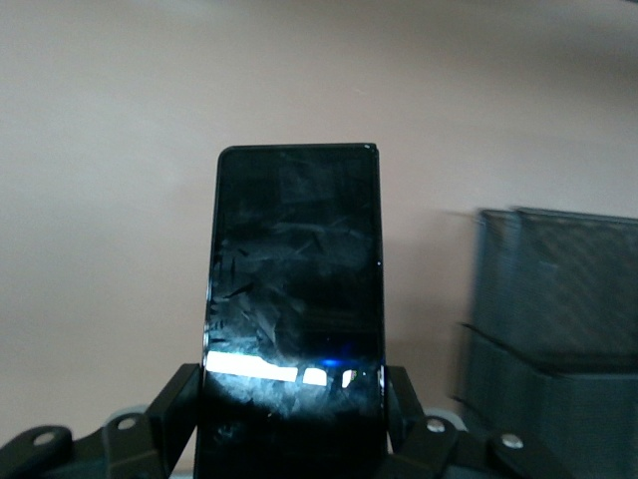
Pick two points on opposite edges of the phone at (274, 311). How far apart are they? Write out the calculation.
True size ~ 7.1 cm
Endpoints: (206, 311), (383, 311)
Size in pixels = 383 - 206 = 177 px
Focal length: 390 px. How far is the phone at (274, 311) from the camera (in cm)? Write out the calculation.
Depth = focal length * true size / size in pixels = 390 * 7.1 / 177 = 15.6 cm
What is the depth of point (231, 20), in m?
0.401
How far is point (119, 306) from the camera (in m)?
0.397
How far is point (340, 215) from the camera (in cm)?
16.0
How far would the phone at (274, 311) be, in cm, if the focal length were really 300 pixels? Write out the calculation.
Depth = focal length * true size / size in pixels = 300 * 7.1 / 177 = 12.0 cm
